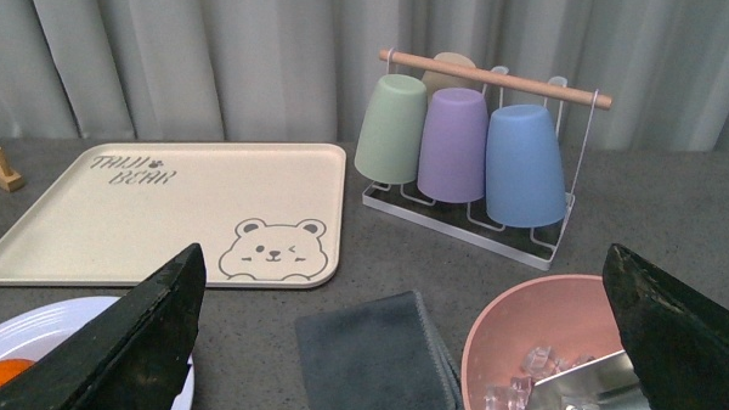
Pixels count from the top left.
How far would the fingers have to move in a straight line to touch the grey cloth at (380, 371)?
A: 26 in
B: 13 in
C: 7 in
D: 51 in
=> B: 13 in
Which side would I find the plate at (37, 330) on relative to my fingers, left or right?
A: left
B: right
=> A: left
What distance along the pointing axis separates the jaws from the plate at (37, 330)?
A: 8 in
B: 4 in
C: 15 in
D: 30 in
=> A: 8 in
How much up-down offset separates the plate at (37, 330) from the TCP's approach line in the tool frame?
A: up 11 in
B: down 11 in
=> B: down 11 in
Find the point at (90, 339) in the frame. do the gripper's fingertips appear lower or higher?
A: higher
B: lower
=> A: higher
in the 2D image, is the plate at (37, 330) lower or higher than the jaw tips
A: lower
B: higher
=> A: lower
